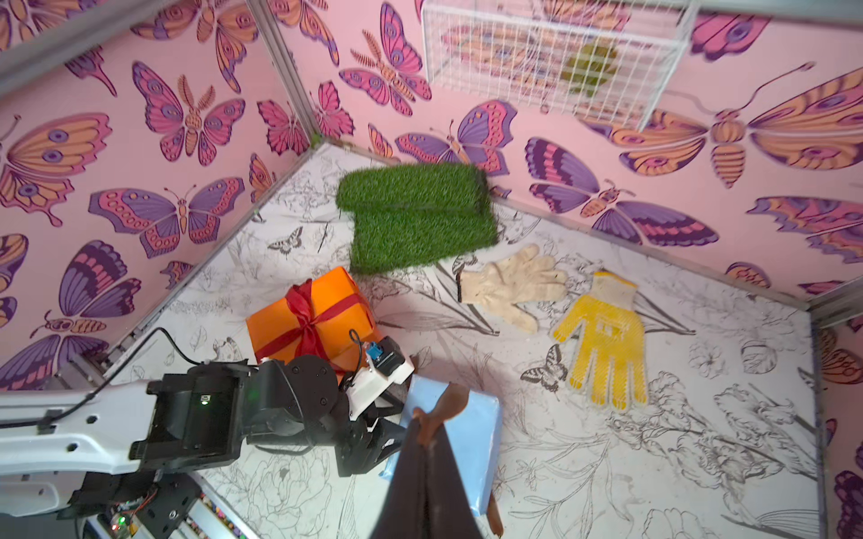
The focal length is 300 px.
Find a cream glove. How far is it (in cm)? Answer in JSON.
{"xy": [508, 284], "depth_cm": 60.2}
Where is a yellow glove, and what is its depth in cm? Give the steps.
Position in the image: (603, 345)
Opposite edges: (596, 272), (602, 406)
Apparent span = √((602 - 596)² + (406 - 272)²) = 134 px
Actual span ≈ 22.8 cm
Depth = focal length · actual span / apparent span = 300 · 22.8 / 134 = 51.0 cm
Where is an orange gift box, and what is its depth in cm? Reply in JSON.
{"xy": [308, 317], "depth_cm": 48.5}
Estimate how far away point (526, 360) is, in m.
0.535
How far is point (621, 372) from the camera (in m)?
0.503
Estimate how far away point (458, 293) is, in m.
0.605
